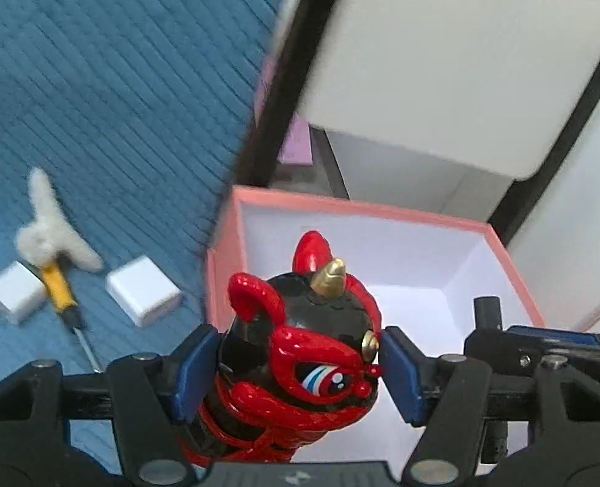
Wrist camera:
What distance separates the spot at [552, 437] from the camera, in m? Leave out the unit.
0.064
What distance separates the spot at [239, 416] from the camera, in m? Leave out the unit.
0.130
What distance separates the spot at [411, 379] from the camera, in m? Leave out the unit.
0.105
